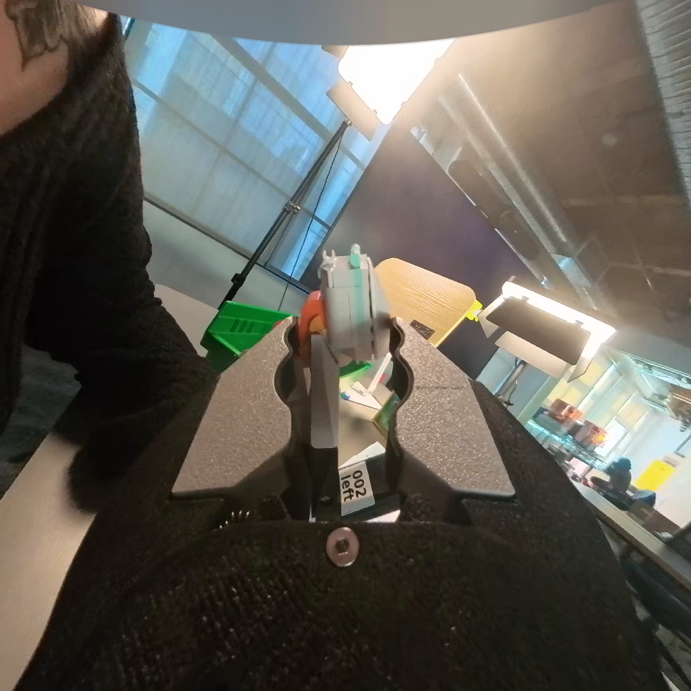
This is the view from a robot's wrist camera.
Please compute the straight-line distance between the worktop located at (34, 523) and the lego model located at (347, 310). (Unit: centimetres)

About 22.2 centimetres

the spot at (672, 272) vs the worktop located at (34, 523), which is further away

The spot at (672, 272)

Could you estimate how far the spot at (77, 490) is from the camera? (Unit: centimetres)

About 19.8 centimetres

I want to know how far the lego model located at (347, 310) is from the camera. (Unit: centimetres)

About 14.2 centimetres

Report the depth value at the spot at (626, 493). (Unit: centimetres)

About 435.5 centimetres

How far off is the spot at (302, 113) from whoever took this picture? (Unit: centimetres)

About 254.6 centimetres

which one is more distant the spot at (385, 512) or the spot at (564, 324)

The spot at (564, 324)

